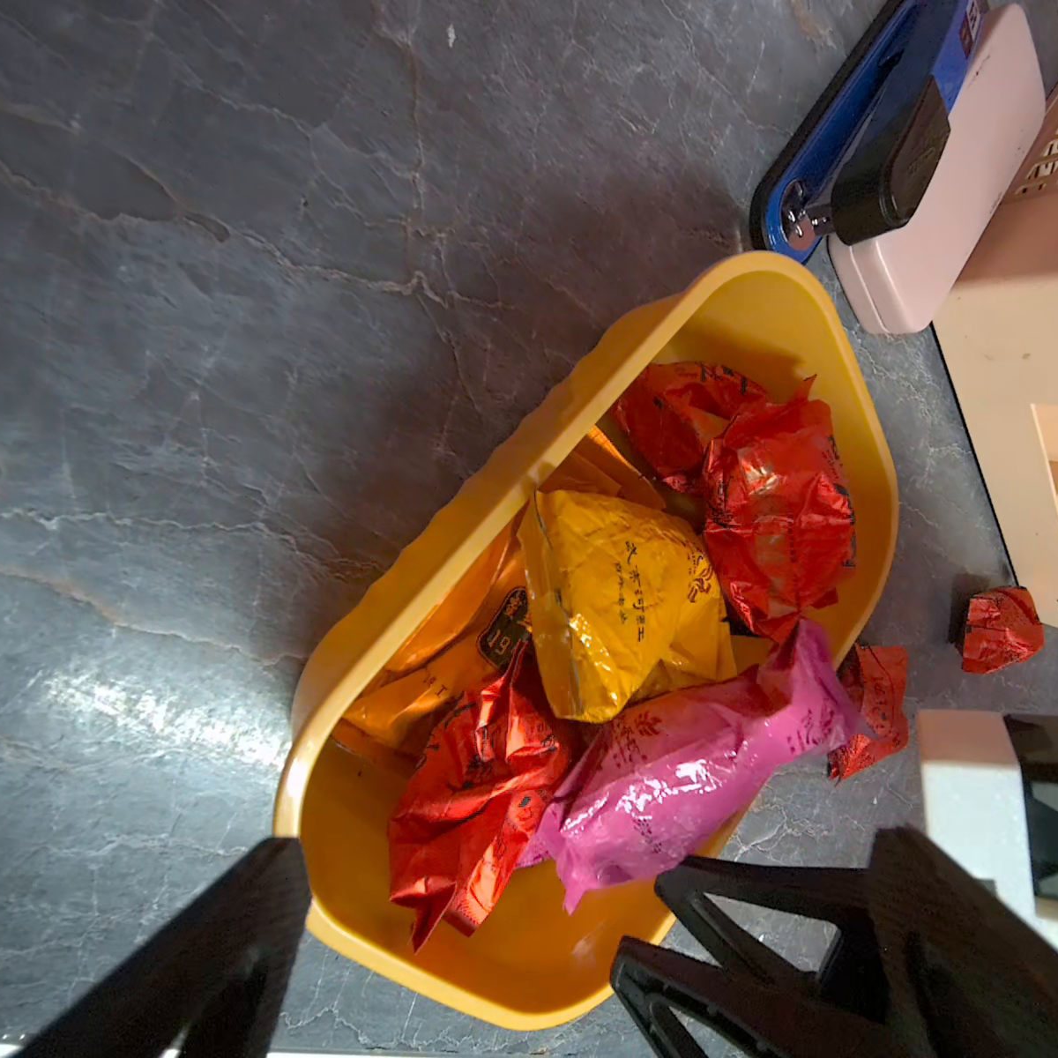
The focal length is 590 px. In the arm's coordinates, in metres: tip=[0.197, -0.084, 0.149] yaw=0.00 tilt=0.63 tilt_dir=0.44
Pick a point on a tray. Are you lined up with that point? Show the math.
Tray: at (756, 275)
Spot straight below the gripper: (372, 601)
Error right in the picture ≈ 0.115 m
Error up in the picture ≈ 0.102 m
Picture right, in the arm's axes = (cos(yaw), sin(yaw)) = (cos(0.00), sin(0.00)) = (1.000, 0.000)
Picture up, in the arm's axes = (-sin(yaw), cos(yaw)) = (0.000, 1.000)
Move = error right · picture right + error up · picture up = 0.115 · (1.000, 0.000) + 0.102 · (0.000, 1.000) = (0.115, 0.102) m
Goal = tip + move = (0.197, -0.084) + (0.115, 0.102) = (0.312, 0.018) m
Length of the move = √(0.115² + 0.102²) = 0.154 m
Lined up (within 0.02 m)? 0.154 ≥ 0.02, so no
